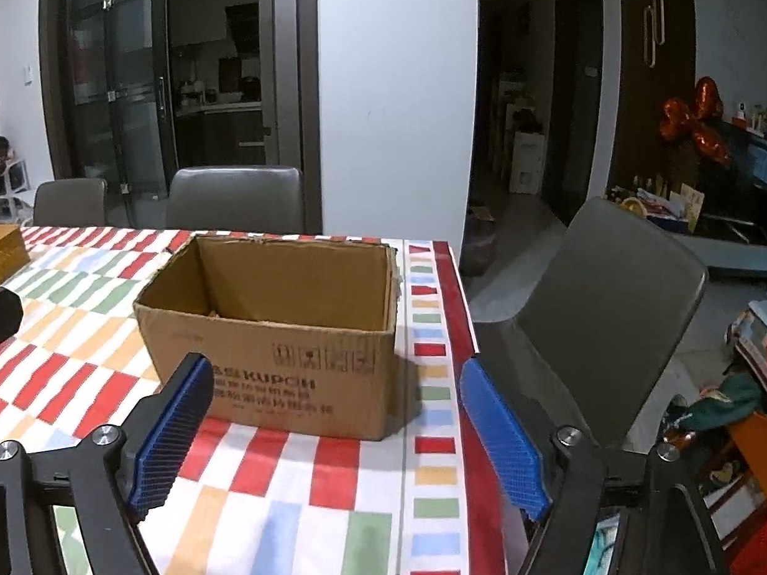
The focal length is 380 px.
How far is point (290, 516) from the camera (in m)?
0.271
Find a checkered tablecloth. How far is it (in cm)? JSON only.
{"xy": [306, 475], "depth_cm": 31.0}
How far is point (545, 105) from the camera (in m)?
2.963
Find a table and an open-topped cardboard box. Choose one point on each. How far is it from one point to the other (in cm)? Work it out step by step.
Table: at (234, 530), depth: about 25.3 cm
Open-topped cardboard box: at (269, 363), depth: about 30.4 cm
Difference across the image: about 14.7 cm
Depth difference = 30.4 - 25.3 = 5.1 cm
Total distance = sqrt(difference across the image^2 + depth difference^2) = sqrt(14.7^2 + 5.1^2) = 15.6 cm
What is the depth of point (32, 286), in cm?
59.7
